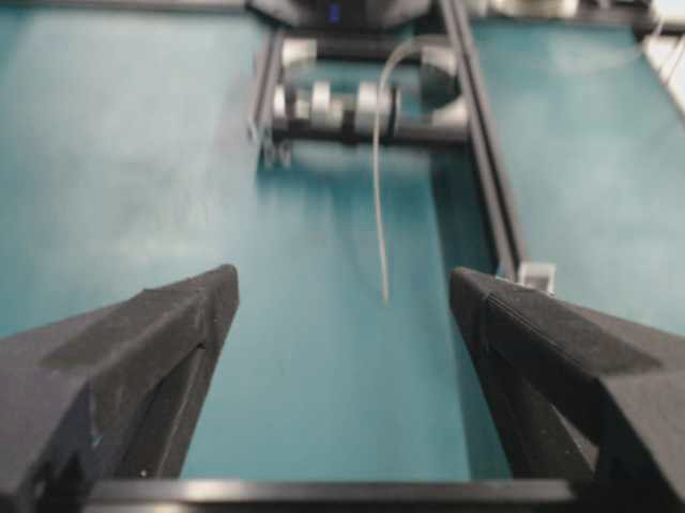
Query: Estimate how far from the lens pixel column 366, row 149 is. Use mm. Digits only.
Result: 551
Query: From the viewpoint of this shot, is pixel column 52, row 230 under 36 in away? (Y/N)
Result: Y
